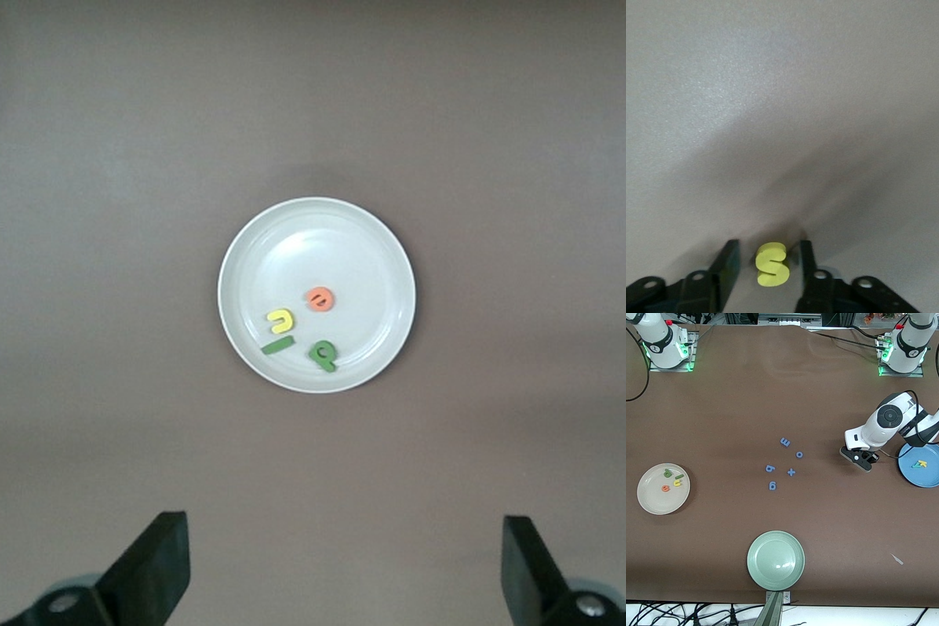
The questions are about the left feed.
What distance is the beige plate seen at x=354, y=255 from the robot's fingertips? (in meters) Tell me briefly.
My estimate: 0.410 m.
